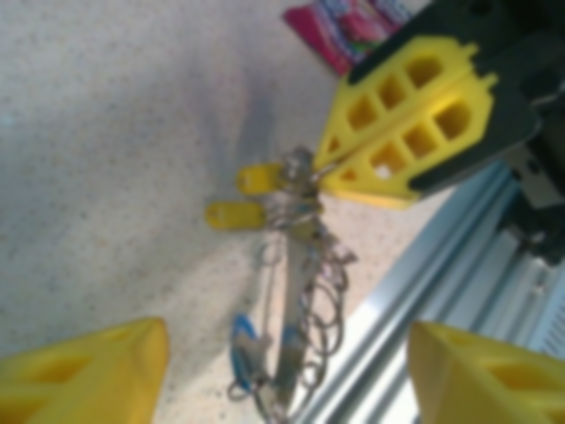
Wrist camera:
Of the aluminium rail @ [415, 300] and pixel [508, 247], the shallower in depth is the aluminium rail @ [415, 300].
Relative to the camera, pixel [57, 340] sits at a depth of 8.3 inches.
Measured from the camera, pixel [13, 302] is 8.3 inches away.
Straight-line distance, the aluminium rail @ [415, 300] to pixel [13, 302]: 11.5 inches.
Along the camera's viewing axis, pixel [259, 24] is 14.3 inches out.
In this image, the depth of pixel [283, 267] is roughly 10.6 inches.
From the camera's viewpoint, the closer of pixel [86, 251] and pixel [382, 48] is pixel [382, 48].
